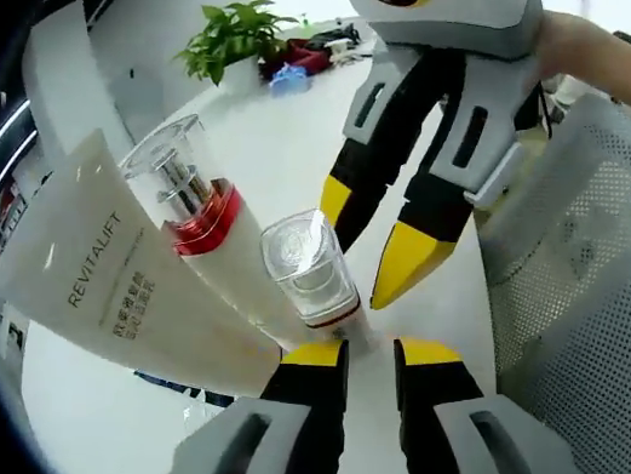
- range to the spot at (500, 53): 6 cm.
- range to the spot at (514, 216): 16 cm.
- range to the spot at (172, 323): 8 cm.
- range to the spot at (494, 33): 5 cm.
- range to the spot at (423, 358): 8 cm.
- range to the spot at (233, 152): 45 cm.
